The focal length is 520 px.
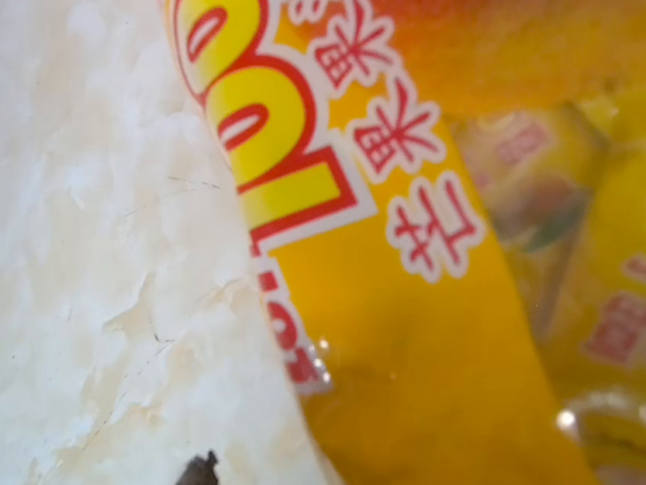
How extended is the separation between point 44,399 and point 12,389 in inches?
0.79

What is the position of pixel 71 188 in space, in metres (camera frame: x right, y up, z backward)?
(-0.094, 0.020, -0.193)

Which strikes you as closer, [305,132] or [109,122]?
[305,132]

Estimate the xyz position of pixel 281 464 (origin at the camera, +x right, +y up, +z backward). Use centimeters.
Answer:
(-1.1, -5.2, -13.9)

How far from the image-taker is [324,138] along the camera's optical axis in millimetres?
69

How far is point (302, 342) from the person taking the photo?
0.074 m

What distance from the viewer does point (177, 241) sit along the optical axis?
16.2 centimetres

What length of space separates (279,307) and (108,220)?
4.95 inches

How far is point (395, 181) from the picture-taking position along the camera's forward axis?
0.214 feet

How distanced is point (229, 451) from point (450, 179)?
0.112 m

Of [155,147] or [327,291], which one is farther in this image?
[155,147]

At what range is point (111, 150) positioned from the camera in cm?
18.2

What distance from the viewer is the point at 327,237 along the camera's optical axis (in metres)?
0.070

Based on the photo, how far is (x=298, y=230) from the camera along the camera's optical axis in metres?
0.072

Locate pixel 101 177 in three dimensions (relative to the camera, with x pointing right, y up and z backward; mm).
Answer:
(-79, 23, -184)

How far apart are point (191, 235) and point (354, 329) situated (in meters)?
0.102

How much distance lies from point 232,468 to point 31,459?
9.2cm

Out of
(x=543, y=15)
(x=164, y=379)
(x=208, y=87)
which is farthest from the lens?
(x=164, y=379)

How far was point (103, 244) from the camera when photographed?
18.0cm

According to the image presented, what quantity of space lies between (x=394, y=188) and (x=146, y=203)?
0.411ft

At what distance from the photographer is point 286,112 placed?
71 millimetres

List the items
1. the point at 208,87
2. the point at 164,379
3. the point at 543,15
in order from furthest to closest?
the point at 164,379
the point at 208,87
the point at 543,15

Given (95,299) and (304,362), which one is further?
(95,299)
